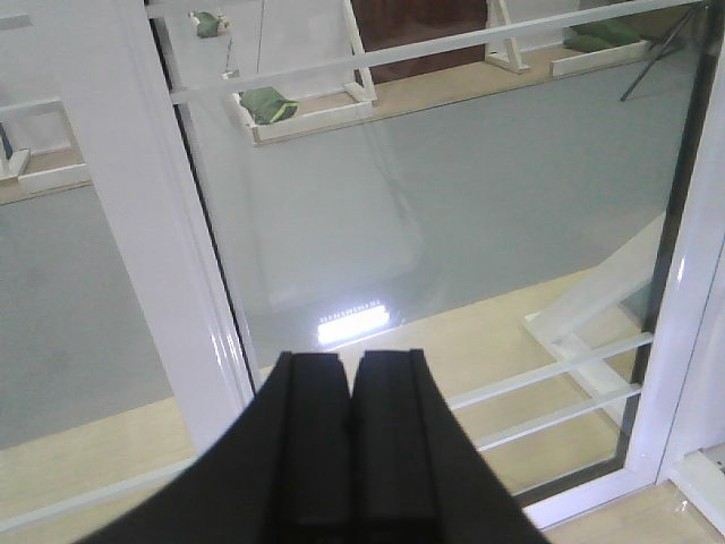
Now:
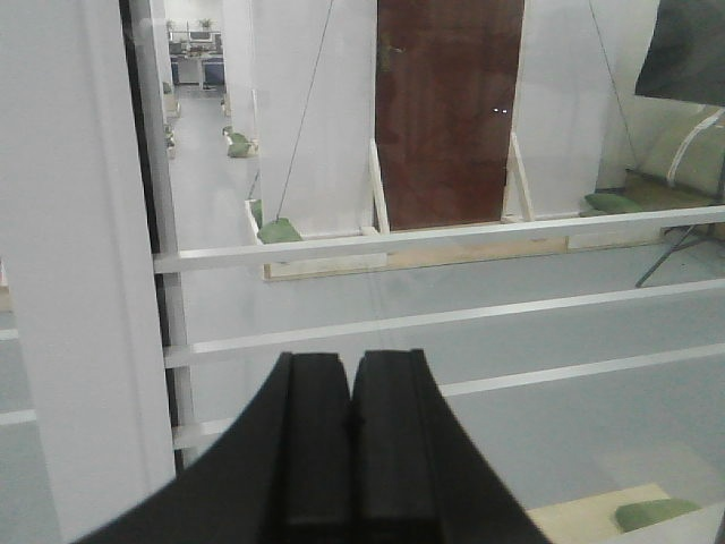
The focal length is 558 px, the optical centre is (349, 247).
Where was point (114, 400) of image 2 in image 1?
[114, 50]
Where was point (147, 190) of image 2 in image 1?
out of view
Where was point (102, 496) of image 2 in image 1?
[122, 149]
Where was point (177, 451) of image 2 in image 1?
[178, 109]
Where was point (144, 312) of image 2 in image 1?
out of view
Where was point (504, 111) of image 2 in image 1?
out of view
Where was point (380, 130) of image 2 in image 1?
out of view
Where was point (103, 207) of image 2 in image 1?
out of view
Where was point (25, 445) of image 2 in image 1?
[46, 107]
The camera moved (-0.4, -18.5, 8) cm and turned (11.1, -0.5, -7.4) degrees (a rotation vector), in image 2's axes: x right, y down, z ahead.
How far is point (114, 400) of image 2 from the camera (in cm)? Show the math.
In image 1: (114, 50)
Lens distortion: small
With the camera's turn undone = (114, 50) rotated by (-11.1, 0.5, 7.4) degrees = (151, 139)
Parallax in y = 139 - 400 = -261 px
Pixels from centre = 139 - 247 = -108 px
Depth = (focal length * move down - pixels from centre * move ahead) / parallax = (558 * (-18.5) - (-108) * 8) / (-261) = (-10323 - (-864)) / (-261) = -9459 / (-261) = 36.2 cm
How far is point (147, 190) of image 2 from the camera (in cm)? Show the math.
In image 1: out of view, so can't triangulate
Estimated depth: about 33.9 cm
